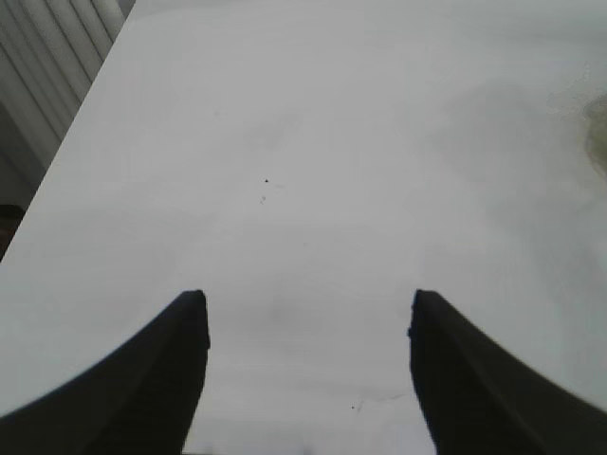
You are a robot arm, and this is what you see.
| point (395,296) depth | 36.2 centimeters. |
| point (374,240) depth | 39.1 centimeters. |
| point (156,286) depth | 37.0 centimeters. |
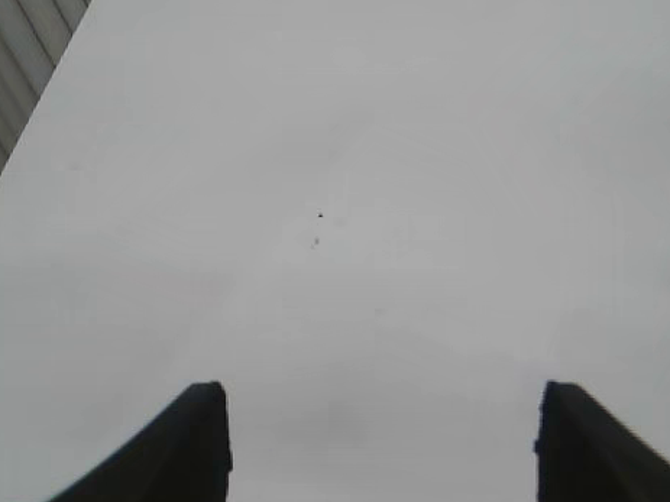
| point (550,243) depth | 40.8 centimeters. |
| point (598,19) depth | 52.2 centimeters. |
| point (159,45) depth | 53.3 centimeters. |
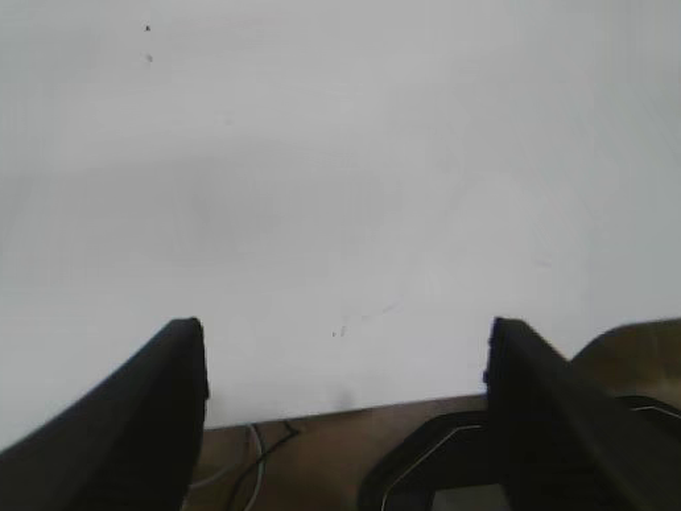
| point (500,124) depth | 35.1 centimeters. |
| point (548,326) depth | 32.5 centimeters. |
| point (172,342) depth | 10.9 centimeters. |
